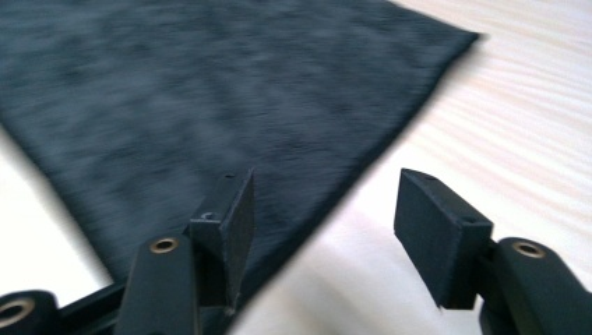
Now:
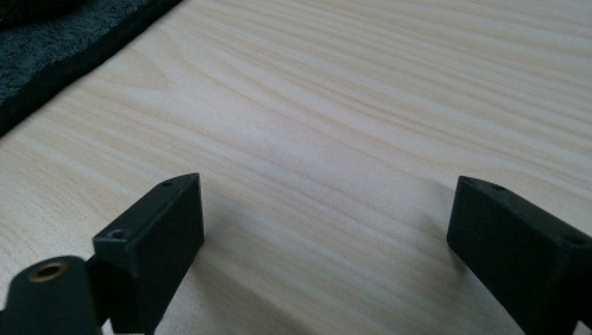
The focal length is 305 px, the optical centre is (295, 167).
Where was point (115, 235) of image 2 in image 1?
on the gripper
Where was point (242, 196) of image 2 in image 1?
hidden
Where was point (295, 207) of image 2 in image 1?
hidden
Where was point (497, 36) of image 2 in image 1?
out of view
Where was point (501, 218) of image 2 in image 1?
on the gripper
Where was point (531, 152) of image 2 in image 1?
out of view
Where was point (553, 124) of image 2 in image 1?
out of view
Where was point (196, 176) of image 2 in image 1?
on the gripper
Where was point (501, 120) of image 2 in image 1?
out of view
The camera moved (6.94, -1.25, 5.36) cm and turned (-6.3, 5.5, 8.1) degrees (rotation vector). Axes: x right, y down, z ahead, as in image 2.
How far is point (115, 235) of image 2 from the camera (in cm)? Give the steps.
Match in image 1: it moves with the camera, so can't triangulate
Estimated depth ≈ 5.3 cm
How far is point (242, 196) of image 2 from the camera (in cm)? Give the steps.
Match in image 1: hidden, so can't triangulate
Estimated depth ≈ 10.8 cm
